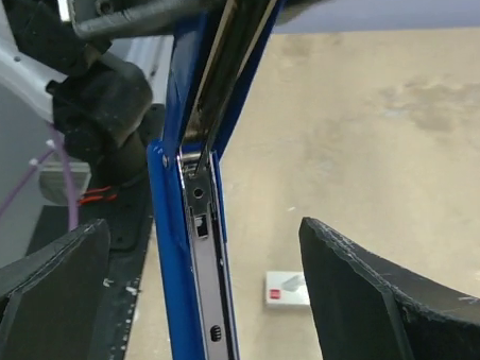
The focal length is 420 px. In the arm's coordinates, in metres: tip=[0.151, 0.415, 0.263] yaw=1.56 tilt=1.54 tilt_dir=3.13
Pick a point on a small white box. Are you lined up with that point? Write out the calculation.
Small white box: pixel (285, 287)
Spot straight below the gripper: (215, 270)
Offset right in the picture ~ 0.039 m
Offset up in the picture ~ 0.070 m, after correcting for the viewing angle (in raw pixels, the point is below the landing spot)
Picture right, in the arm's axes = (cos(yaw), sin(yaw)) = (cos(1.56), sin(1.56)) = (0.011, 1.000)
Picture up, in the arm's axes = (-sin(yaw), cos(yaw)) = (-1.000, 0.011)
Move = offset right * picture right + offset up * picture up = 0.039 * (0.011, 1.000) + 0.070 * (-1.000, 0.011) = (-0.070, 0.040) m
Target = tip + move = (0.151, 0.415) + (-0.070, 0.040) = (0.081, 0.455) m
Distance to move = sqrt((-0.070)**2 + 0.040**2) = 0.081 m
Lined up (within 0.02 m)? 0.081 >= 0.02, so no
